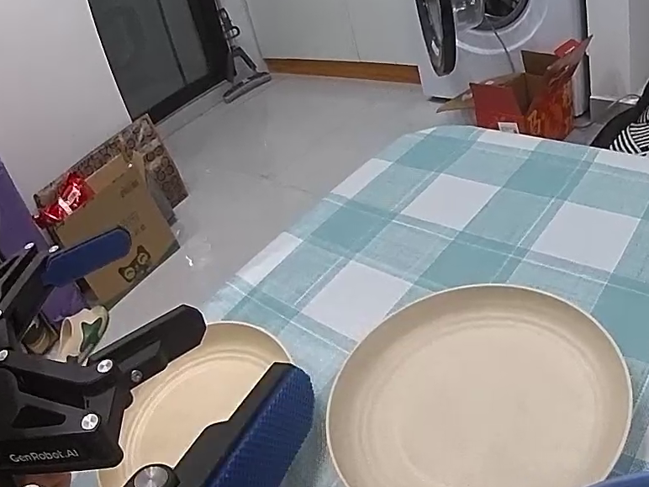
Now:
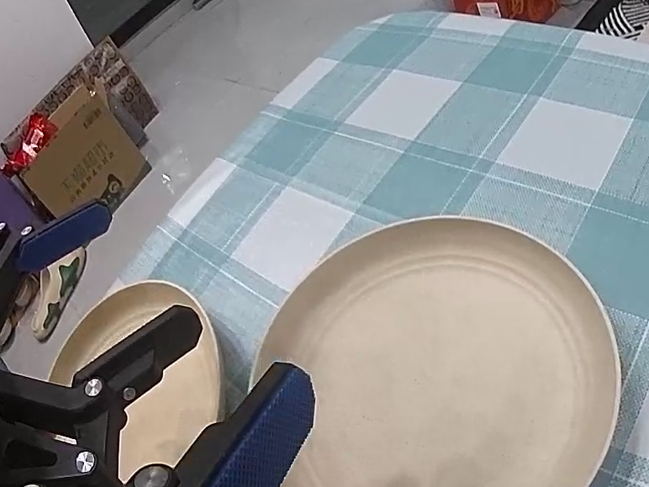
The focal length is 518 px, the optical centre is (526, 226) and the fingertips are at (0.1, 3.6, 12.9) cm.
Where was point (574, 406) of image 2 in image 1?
[594, 421]
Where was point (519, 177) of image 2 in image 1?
[550, 261]
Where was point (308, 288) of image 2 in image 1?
[376, 339]
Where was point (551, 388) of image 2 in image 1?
[575, 408]
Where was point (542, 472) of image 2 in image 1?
[568, 468]
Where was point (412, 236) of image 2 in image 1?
[464, 300]
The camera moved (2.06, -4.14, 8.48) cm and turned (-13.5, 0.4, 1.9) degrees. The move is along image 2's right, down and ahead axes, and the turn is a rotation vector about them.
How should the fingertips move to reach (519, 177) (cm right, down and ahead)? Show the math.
Same point in image 1: (550, 261)
Lens distortion: small
Without the rotation = (550, 261) rotated by (13.5, -0.4, -1.9) degrees = (546, 137)
Shift in y = 137 - 177 = -40 px
Pixels from centre = 137 - 226 = -89 px
Depth = (focal length × move down - pixels from centre × move ahead) / shift = (518 × (-4.14) - (-89) × 8.48) / (-40) = (-2144.52 - (-754.72)) / (-40) = -1389.8 / (-40) = 34.7 cm
Right of the camera = (x - centre x) × depth / focal length = (519 - 526) × 34.7 / 518 = -0.5 cm
Down from the camera = (y - centre y) × depth / focal length = (177 - 226) × 34.7 / 518 = -3.3 cm
From the fingertips = (right, down, depth) - fingertips = (-0.5, -3.3, 34.7) - (0.1, 3.6, 12.9) = (-0.6, -6.9, 21.8) cm
Would closing now pinch that exact spot? no
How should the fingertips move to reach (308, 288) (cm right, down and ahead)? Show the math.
Same point in image 1: (376, 339)
Lens distortion: too large to triangulate
Depth by eye ≈ 28.7 cm
Right of the camera ≈ -12.9 cm
Down from the camera ≈ 3.7 cm
From the fingertips = (right, down, depth) - fingertips = (-12.9, 3.7, 28.7) - (0.1, 3.6, 12.9) = (-13.0, 0.1, 15.8) cm
Would closing now pinch that exact spot? no
